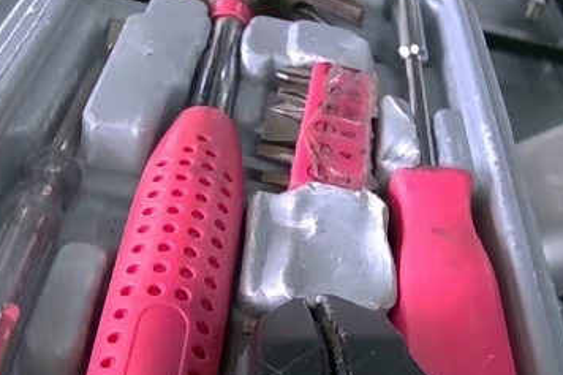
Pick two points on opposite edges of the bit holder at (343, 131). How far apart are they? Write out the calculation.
Real size ~ 1.7 cm
Edges: (301, 124), (371, 136)
Size in the image = sqrt((371 - 301)**2 + (136 - 124)**2) = 71 px
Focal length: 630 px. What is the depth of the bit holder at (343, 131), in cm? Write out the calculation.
Depth = focal length * real size / size in the image = 630 * 1.7 / 71 = 15.1 cm
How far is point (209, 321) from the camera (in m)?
0.11
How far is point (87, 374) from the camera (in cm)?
9.9
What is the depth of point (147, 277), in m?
0.11
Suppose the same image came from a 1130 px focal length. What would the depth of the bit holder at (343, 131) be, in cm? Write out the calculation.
Depth = focal length * real size / size in the image = 1130 * 1.7 / 71 = 27.1 cm
